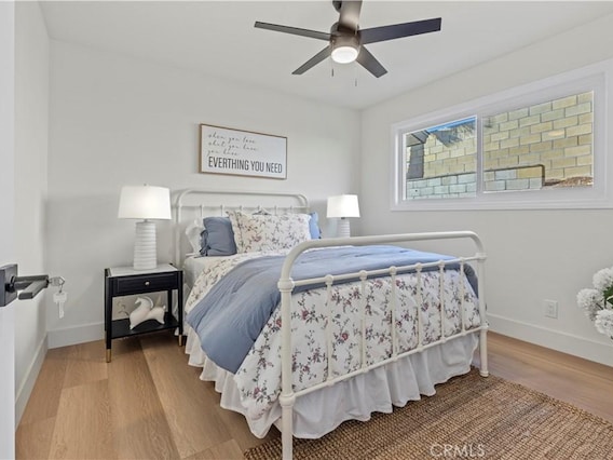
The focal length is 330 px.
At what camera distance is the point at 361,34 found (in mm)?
1929

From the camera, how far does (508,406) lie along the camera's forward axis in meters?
1.72

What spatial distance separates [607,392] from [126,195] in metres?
3.32

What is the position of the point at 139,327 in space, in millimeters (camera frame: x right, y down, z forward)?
(-1249, 731, 2461)

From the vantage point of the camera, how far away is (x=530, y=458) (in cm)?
136

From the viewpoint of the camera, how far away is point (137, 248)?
2531 millimetres

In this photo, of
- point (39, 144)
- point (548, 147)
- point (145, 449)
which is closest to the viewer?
point (145, 449)

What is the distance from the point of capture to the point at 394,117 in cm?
379

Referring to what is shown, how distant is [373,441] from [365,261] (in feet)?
2.76

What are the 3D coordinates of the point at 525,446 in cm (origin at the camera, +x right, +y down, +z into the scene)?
(95, 94, 143)

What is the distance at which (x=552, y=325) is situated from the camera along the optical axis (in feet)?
8.27

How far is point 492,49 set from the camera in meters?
2.67

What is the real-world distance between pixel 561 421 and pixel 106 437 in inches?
84.6

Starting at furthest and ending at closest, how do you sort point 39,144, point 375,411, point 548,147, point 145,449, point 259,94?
point 259,94 → point 548,147 → point 39,144 → point 375,411 → point 145,449

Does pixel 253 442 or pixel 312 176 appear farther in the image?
pixel 312 176

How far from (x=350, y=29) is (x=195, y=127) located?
1745mm

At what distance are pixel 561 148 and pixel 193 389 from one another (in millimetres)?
3100

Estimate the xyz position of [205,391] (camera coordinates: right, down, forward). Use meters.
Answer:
(-0.58, 0.92, 1.88)

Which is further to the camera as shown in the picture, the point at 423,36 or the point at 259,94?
the point at 259,94

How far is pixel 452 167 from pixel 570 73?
115cm

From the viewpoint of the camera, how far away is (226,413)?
1675 millimetres

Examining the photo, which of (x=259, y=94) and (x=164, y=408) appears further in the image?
(x=259, y=94)

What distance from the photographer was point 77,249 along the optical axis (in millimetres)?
2576
